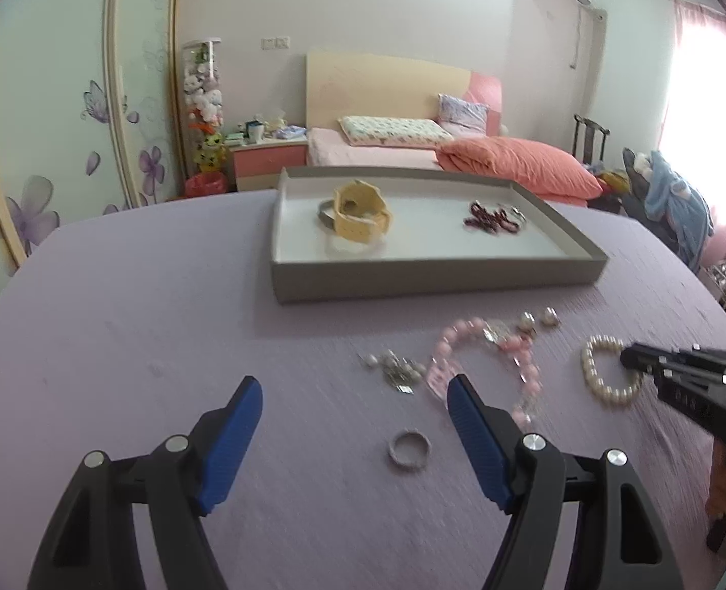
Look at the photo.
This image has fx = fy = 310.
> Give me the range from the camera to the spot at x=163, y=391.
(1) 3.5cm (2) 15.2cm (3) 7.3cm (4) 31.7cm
2
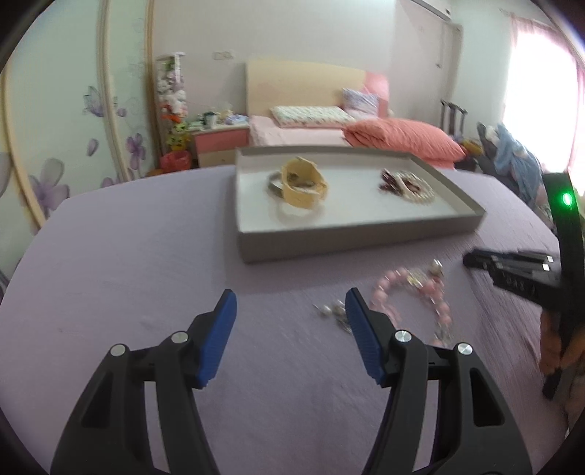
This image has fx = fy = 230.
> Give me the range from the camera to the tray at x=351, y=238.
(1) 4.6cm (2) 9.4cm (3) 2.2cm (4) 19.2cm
4
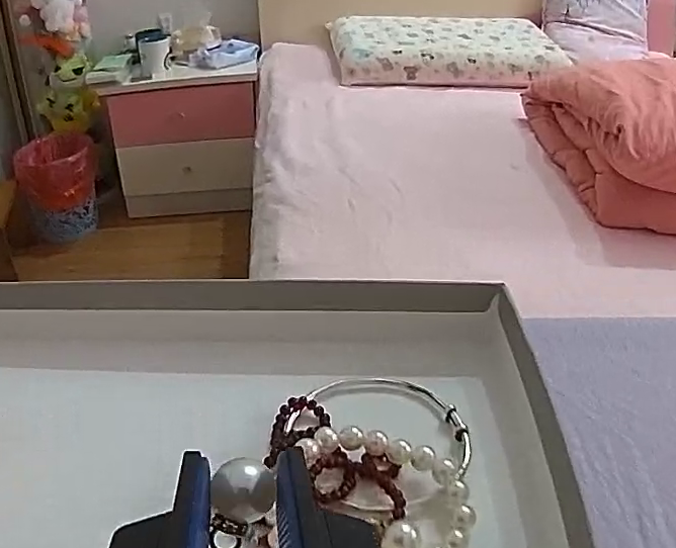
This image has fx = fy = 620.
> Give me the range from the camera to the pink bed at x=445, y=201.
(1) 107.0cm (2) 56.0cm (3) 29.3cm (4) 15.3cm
1
